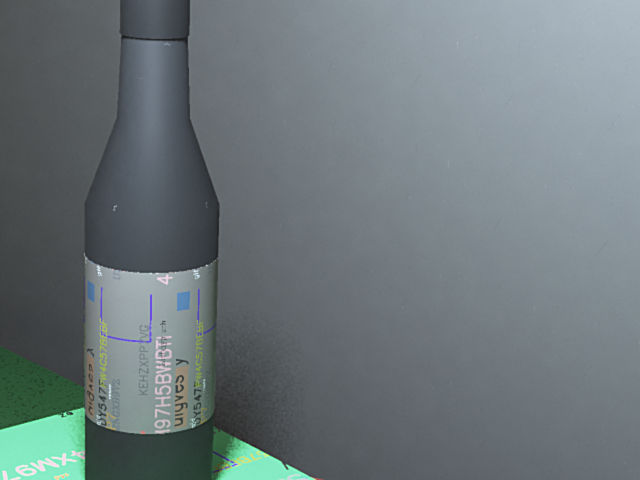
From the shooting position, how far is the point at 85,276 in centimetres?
64.6

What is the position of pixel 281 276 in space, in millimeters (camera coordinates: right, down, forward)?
(-25, 24, 957)

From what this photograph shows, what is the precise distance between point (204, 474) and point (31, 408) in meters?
0.340

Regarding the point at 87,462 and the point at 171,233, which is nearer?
the point at 171,233

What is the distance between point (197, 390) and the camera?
0.652 metres

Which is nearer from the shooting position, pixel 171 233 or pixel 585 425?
pixel 171 233

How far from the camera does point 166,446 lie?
650 millimetres

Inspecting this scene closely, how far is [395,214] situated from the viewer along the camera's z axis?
87.5 centimetres

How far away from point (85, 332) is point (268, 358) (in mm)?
337

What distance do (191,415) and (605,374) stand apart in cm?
24.9

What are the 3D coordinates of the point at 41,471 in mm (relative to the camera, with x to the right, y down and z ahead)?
(-134, 111, 696)

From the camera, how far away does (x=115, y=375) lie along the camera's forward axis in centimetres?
64.1

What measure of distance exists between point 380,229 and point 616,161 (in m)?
0.178

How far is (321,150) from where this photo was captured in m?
0.911

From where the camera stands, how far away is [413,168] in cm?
85.8

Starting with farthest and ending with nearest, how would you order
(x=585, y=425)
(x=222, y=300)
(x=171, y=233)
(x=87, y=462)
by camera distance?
(x=222, y=300)
(x=585, y=425)
(x=87, y=462)
(x=171, y=233)

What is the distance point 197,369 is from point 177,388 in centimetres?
1.3

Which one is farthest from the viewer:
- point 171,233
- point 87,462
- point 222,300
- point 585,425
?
point 222,300

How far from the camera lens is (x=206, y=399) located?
0.660m

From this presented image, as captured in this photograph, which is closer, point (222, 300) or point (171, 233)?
point (171, 233)

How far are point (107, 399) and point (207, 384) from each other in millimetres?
46

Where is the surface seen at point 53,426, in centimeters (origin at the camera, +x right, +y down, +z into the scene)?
(-13.7, 9.6, 74.8)

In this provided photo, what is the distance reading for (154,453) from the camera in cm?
64.9
